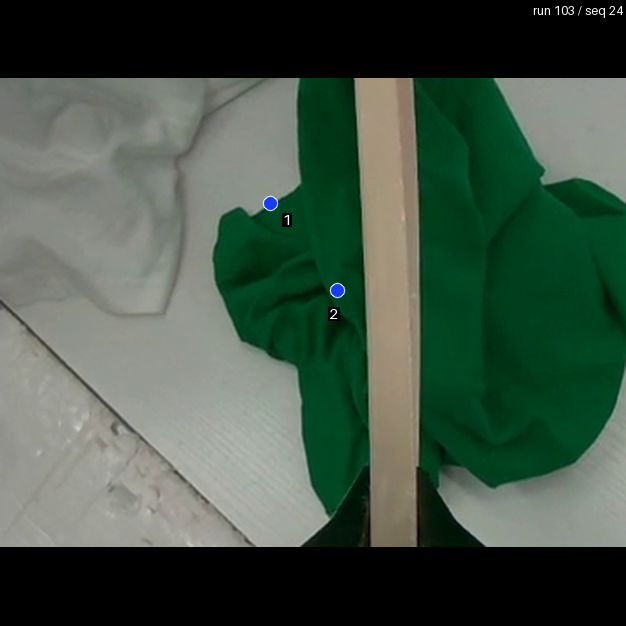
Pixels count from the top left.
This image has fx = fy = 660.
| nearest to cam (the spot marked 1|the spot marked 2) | the spot marked 2 |
